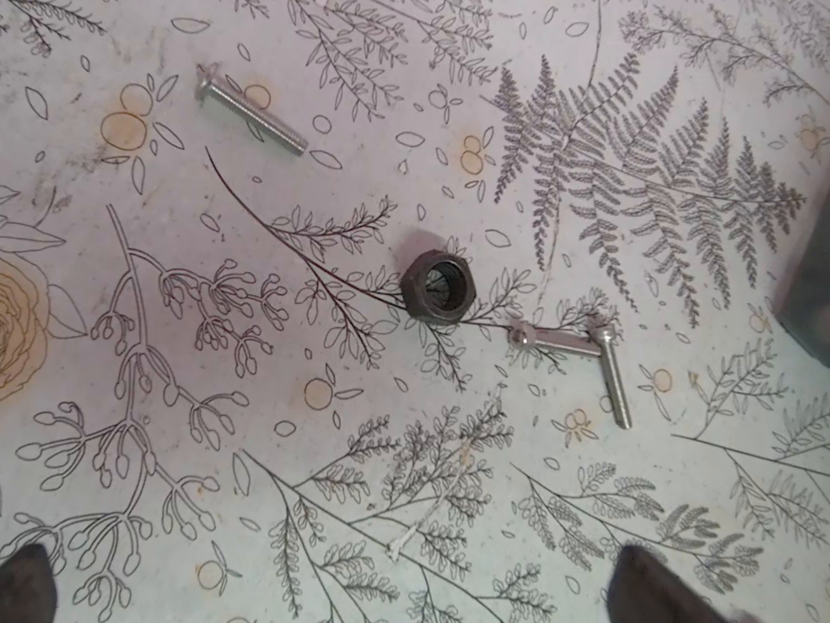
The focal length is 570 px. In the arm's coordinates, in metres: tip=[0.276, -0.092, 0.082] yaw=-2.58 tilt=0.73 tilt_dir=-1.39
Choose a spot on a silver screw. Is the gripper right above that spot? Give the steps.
Silver screw: at (214, 88)
Spot straight below the gripper: (258, 483)
Error right in the picture ≈ -0.018 m
Error up in the picture ≈ 0.111 m
Picture right, in the arm's axes = (cos(yaw), sin(yaw)) = (cos(-2.58), sin(-2.58)) = (-0.846, -0.533)
Picture up, in the arm's axes = (-sin(yaw), cos(yaw)) = (0.533, -0.846)
Move = error right × picture right + error up × picture up = -0.018 × (-0.846, -0.533) + 0.111 × (0.533, -0.846) = (0.074, -0.084) m
New position = tip + move = (0.276, -0.092) + (0.074, -0.084) = (0.350, -0.176) m
Distance to move = √(0.074² + (-0.084)²) = 0.112 m
Lined up (within 0.02 m)? 0.112 ≥ 0.02, so no
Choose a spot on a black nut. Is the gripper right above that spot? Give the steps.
Black nut: at (439, 288)
Spot straight below the gripper: (258, 483)
Error right in the picture ≈ 0.058 m
Error up in the picture ≈ 0.055 m
Picture right, in the arm's axes = (cos(yaw), sin(yaw)) = (cos(-2.58), sin(-2.58)) = (-0.846, -0.533)
Picture up, in the arm's axes = (-sin(yaw), cos(yaw)) = (0.533, -0.846)
Move = error right × picture right + error up × picture up = 0.058 × (-0.846, -0.533) + 0.055 × (0.533, -0.846) = (-0.020, -0.077) m
New position = tip + move = (0.276, -0.092) + (-0.020, -0.077) = (0.256, -0.169) m
Distance to move = √((-0.020)² + (-0.077)²) = 0.080 m
Lined up (within 0.02 m)? 0.080 ≥ 0.02, so no
